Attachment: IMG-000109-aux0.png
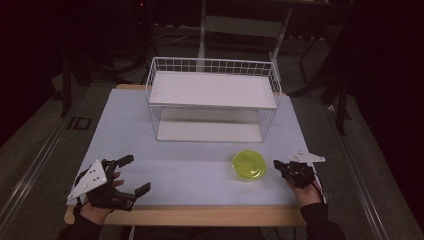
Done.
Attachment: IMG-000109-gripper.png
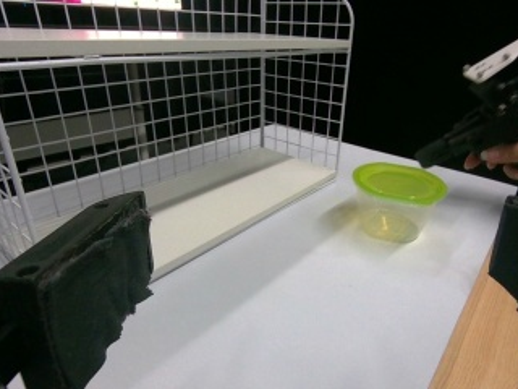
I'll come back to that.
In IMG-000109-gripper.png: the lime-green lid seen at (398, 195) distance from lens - 34.7 cm
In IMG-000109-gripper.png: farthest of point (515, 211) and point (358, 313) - point (358, 313)
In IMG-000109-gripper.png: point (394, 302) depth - 30.3 cm
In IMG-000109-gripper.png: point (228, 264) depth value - 35.0 cm
